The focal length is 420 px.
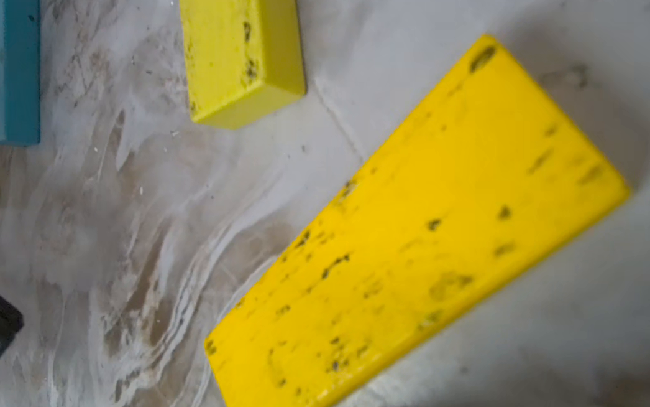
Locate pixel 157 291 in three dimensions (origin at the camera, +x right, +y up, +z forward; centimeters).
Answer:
(-5.9, -2.9, 14.5)

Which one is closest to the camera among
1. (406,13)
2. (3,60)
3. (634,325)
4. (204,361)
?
(634,325)

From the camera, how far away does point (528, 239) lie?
58mm

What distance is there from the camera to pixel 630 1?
6.5 cm

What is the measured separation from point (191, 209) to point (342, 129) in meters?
0.061

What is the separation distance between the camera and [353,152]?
0.311 ft

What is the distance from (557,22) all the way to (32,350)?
269 millimetres

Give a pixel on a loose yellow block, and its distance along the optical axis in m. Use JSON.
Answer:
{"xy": [417, 243], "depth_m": 0.069}

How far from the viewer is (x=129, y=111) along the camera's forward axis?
159 millimetres

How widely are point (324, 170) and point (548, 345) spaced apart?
57 mm

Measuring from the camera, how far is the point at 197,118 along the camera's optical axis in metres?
0.108

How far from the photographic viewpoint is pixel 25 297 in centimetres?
22.8

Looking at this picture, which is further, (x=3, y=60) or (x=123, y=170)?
(x=3, y=60)

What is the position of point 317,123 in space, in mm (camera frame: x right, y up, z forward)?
(-2, 17, 102)

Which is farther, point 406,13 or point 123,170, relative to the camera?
point 123,170

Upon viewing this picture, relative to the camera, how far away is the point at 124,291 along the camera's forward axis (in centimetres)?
15.9

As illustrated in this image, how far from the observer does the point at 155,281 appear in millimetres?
146

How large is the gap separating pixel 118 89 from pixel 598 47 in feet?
0.516
